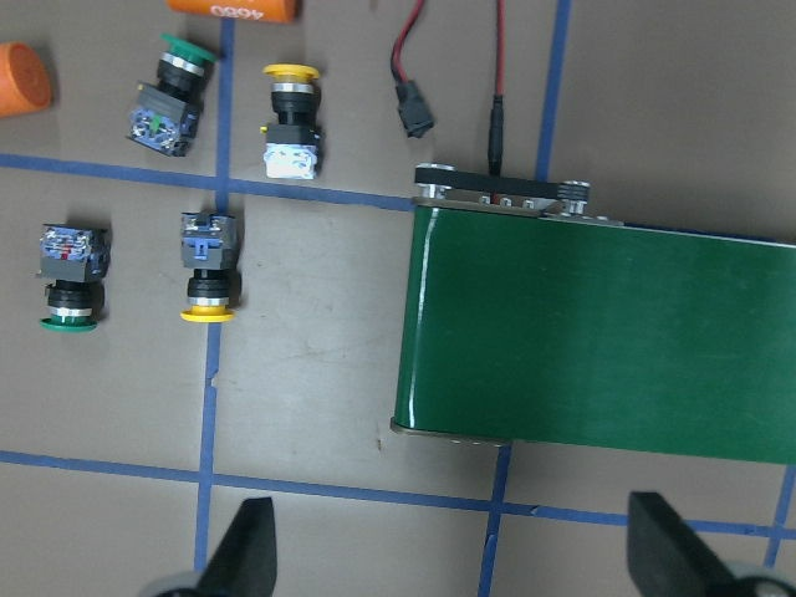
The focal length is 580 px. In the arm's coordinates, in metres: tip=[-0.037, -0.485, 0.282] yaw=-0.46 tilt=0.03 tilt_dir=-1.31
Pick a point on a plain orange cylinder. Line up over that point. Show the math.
Plain orange cylinder: at (26, 92)
Spot straight below the gripper: (415, 341)
Offset right in the image ≈ -0.262 m
Offset up in the image ≈ 0.174 m
Image right, in the arm's axes = (cos(yaw), sin(yaw)) = (cos(-0.46), sin(-0.46)) = (0.896, -0.444)
Image up, in the arm's axes = (-sin(yaw), cos(yaw)) = (0.444, 0.896)
Move = offset right × image right + offset up × image up = -0.262 × (0.896, -0.444) + 0.174 × (0.444, 0.896) = (-0.157, 0.272) m
New position = tip + move = (-0.037, -0.485) + (-0.157, 0.272) = (-0.194, -0.213) m
Distance to move = √((-0.157)² + 0.272²) = 0.314 m
Lined up already (within 0.02 m)? 0.314 ≥ 0.02, so no
